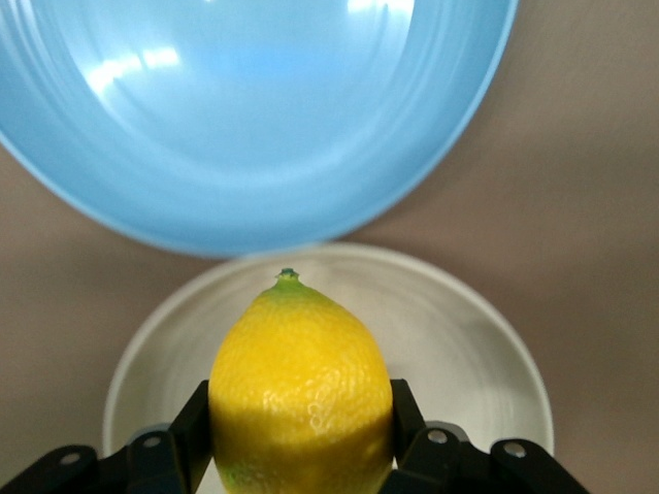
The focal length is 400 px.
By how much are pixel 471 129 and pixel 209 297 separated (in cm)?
13.6

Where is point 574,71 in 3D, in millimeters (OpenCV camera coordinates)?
(97, -70, 157)

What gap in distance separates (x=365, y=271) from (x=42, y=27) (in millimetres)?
160

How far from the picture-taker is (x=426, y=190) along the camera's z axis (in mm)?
172

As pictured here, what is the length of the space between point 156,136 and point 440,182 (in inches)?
4.82

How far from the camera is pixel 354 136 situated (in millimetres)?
166

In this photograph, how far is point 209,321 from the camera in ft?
0.613

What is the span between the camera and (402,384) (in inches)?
5.80

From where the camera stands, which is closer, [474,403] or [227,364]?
[227,364]

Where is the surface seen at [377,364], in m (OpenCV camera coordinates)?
(0.016, 0.038, 0.130)

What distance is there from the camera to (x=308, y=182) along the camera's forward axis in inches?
6.62

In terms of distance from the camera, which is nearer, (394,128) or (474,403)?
(394,128)

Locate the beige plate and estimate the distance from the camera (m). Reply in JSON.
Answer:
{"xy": [453, 338], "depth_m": 0.183}

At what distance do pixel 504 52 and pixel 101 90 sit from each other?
0.163 metres

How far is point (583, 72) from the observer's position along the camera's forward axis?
156mm

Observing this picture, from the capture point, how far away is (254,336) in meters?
0.126

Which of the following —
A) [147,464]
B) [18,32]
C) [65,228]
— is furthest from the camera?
[65,228]

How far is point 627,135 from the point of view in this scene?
6.39 inches
